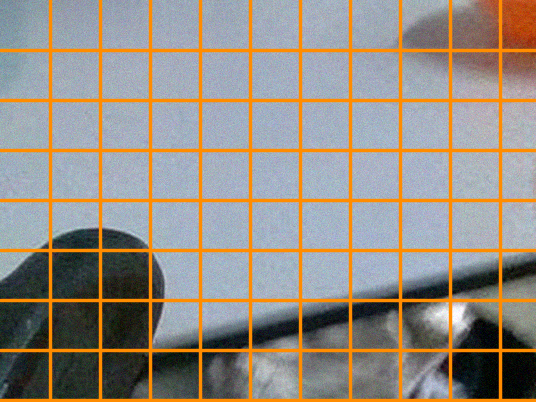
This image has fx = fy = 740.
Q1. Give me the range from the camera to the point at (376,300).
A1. 297mm.

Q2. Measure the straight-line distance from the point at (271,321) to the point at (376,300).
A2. 45mm.

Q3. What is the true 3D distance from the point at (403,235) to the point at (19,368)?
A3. 279mm.

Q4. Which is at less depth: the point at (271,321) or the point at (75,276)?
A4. The point at (75,276).

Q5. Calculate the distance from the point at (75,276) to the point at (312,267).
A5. 237mm.

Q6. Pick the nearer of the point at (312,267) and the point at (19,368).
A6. The point at (19,368).

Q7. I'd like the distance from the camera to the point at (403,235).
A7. 333mm.

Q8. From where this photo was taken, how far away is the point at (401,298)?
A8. 300mm.

